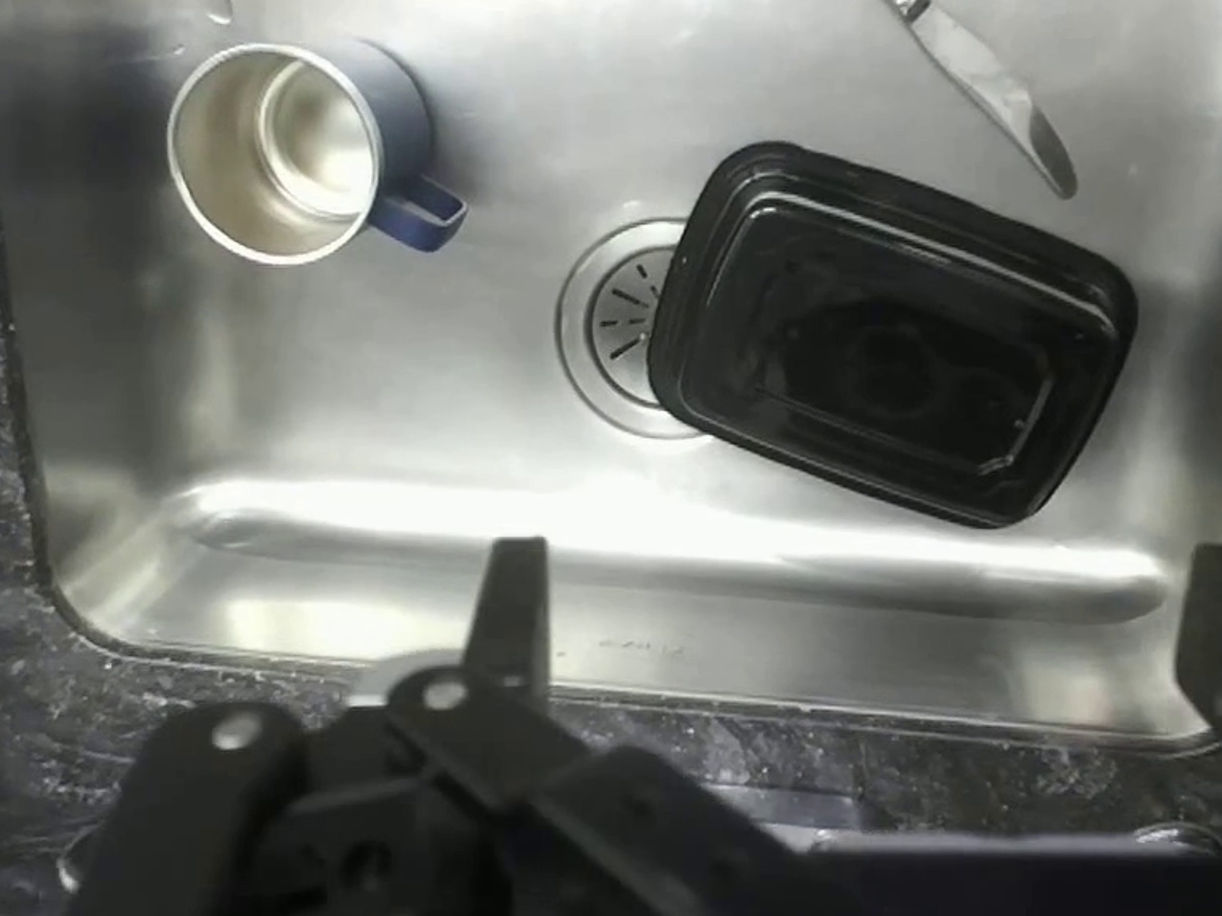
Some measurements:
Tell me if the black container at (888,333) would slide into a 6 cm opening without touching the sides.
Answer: no
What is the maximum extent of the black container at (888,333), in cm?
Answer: 21.4 cm
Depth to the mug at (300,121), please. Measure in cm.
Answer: 53.4 cm
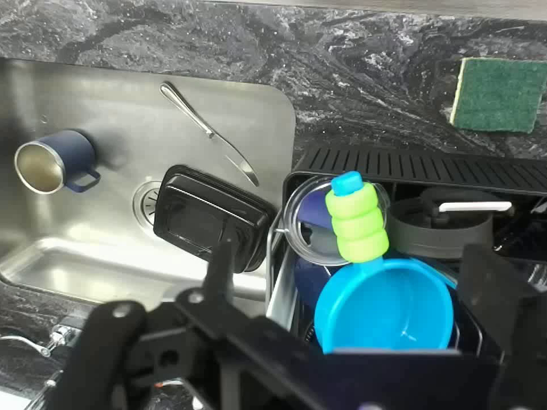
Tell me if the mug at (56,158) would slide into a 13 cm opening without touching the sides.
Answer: yes
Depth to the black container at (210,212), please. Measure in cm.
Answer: 70.8 cm
